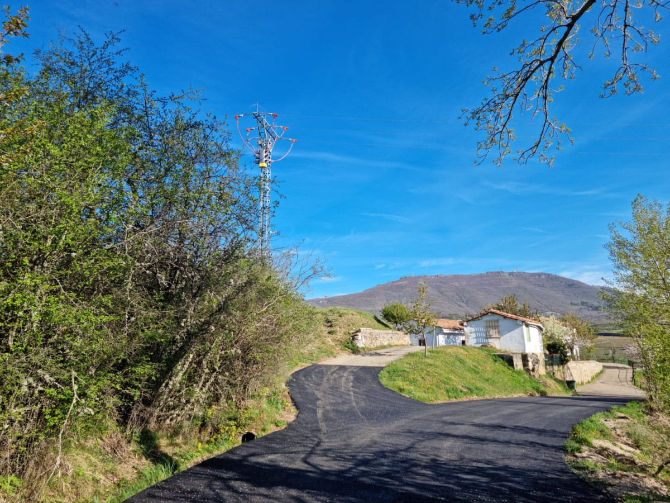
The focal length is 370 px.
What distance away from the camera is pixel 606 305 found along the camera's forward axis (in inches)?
787

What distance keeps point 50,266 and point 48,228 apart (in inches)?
21.8

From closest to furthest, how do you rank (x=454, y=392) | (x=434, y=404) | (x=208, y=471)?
1. (x=208, y=471)
2. (x=434, y=404)
3. (x=454, y=392)

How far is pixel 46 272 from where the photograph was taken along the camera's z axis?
5.00 metres

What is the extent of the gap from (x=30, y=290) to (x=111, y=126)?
4241mm

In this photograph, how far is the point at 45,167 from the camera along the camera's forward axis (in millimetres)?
5277

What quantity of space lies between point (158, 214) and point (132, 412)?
12.6 feet

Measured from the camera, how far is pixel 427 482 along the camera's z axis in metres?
5.93

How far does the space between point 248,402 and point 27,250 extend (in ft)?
21.7

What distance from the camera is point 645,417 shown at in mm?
9867

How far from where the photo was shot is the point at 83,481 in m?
5.65

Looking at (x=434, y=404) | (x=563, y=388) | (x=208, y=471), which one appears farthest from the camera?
(x=563, y=388)

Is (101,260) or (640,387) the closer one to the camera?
(101,260)

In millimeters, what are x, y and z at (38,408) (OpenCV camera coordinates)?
(-3997, 2117, 5020)

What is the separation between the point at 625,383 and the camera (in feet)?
106

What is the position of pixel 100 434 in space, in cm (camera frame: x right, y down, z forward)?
(-411, 321, 654)

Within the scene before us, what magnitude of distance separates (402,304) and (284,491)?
3408cm

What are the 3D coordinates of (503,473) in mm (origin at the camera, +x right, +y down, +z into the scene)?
(2914, 3819, 6430)

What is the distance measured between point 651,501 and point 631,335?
8.09 metres

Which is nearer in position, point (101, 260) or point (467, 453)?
point (101, 260)

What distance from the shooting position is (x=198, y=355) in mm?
8406

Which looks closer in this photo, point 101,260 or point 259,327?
point 101,260

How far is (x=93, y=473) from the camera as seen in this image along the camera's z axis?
233 inches
